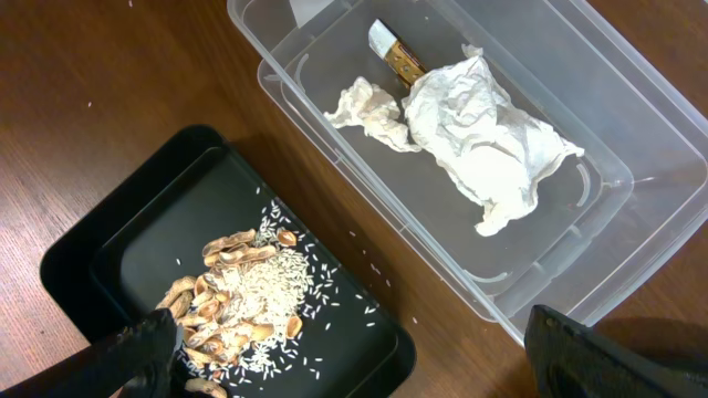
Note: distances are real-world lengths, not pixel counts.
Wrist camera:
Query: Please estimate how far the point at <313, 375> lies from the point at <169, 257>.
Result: 6.6 inches
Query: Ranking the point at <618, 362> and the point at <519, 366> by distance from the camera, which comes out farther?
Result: the point at <519, 366>
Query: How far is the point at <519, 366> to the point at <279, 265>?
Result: 9.0 inches
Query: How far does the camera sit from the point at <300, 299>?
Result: 12.6 inches
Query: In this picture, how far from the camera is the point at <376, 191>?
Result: 12.9 inches
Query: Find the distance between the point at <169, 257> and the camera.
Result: 12.8 inches
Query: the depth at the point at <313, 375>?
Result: 12.4 inches
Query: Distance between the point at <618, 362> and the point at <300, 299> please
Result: 11.0 inches
